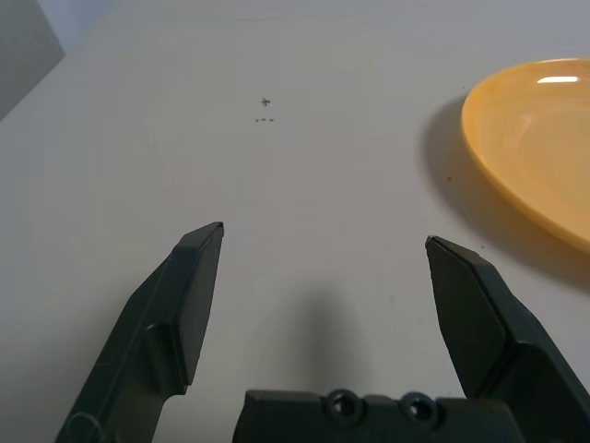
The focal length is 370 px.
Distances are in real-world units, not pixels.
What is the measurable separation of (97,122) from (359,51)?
226mm

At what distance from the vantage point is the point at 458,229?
18.4 centimetres

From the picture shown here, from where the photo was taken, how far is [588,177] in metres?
0.196

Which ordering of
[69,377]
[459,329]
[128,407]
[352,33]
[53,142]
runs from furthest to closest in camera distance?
1. [352,33]
2. [53,142]
3. [69,377]
4. [459,329]
5. [128,407]

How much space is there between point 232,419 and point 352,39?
0.325 meters

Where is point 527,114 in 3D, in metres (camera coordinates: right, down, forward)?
(0.150, -0.070, 0.232)

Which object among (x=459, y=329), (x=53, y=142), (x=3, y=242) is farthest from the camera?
(x=53, y=142)

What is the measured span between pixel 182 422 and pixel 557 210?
197 millimetres

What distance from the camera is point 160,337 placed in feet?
0.262

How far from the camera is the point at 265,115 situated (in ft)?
0.871

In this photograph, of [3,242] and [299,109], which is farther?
[299,109]

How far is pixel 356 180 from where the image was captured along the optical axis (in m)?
0.213

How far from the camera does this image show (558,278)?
0.528 ft

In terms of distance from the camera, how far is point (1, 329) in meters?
0.169

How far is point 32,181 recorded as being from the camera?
0.239 meters

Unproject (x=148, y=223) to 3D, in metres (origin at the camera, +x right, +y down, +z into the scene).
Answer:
(-0.082, 0.000, 0.205)

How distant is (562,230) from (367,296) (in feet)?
0.307

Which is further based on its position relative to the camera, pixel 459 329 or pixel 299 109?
pixel 299 109

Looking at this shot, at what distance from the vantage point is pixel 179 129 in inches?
10.38

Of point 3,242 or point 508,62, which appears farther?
point 508,62

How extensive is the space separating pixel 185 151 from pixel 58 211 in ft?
0.279

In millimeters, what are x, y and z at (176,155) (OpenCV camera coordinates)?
(-79, -45, 243)

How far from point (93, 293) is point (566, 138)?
10.96 inches
